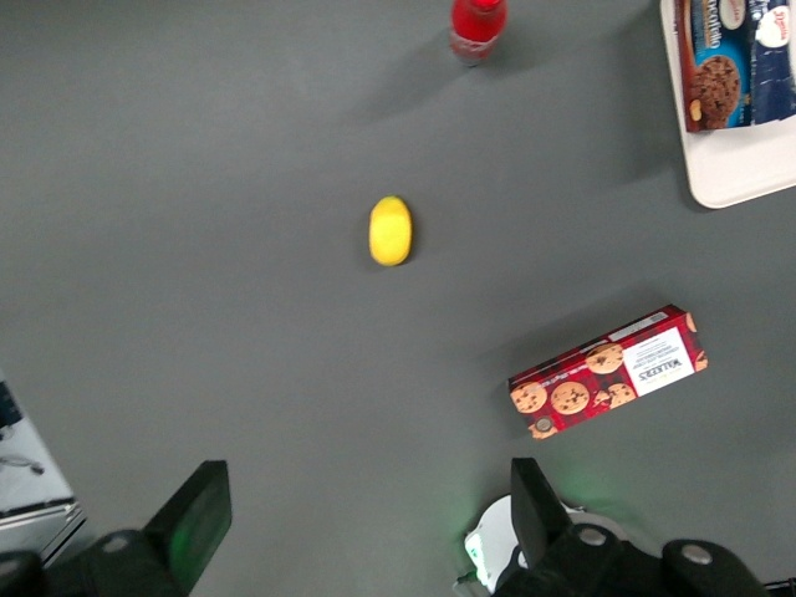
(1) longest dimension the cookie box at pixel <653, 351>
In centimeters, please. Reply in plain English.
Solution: 21.0 cm.
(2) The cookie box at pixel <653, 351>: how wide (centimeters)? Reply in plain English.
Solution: About 7.9 cm.
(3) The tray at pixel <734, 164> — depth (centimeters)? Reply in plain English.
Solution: It's 50.8 cm away.
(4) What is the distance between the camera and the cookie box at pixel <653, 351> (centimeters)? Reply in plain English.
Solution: The cookie box at pixel <653, 351> sits about 52.3 cm away.
